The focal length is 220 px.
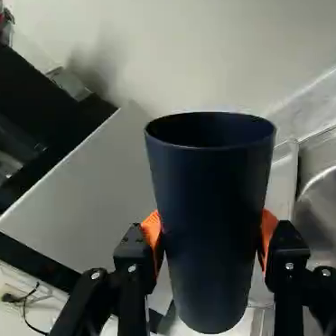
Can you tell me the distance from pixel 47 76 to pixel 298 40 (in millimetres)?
498

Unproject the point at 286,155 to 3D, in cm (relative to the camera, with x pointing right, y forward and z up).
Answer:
(25.0, 42.5, 2.8)

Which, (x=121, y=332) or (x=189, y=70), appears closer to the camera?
(x=121, y=332)

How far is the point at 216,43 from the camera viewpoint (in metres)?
0.421

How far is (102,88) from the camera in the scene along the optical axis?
63.7cm

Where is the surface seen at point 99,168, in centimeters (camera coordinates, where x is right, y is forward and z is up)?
(-11.8, 41.7, -0.1)

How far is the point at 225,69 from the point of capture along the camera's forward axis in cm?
44.3

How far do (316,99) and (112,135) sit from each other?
403mm

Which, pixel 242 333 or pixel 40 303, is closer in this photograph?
pixel 242 333

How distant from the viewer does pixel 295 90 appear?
0.396 m

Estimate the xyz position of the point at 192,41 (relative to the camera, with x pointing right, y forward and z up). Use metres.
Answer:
(0.051, 0.441, 0.254)

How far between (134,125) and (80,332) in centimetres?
42.7

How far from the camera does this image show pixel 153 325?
360 millimetres

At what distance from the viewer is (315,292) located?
0.325 ft

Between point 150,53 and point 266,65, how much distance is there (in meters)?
0.256

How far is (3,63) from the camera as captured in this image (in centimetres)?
44.3

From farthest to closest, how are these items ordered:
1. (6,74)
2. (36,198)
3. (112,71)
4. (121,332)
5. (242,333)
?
(112,71), (6,74), (36,198), (242,333), (121,332)

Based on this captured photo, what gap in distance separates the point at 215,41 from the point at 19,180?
415 mm

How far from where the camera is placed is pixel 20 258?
0.314 meters

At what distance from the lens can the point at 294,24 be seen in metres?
0.338

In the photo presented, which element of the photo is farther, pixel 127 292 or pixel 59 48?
pixel 59 48

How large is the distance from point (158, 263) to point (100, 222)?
25.7cm

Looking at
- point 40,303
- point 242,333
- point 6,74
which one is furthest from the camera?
point 40,303
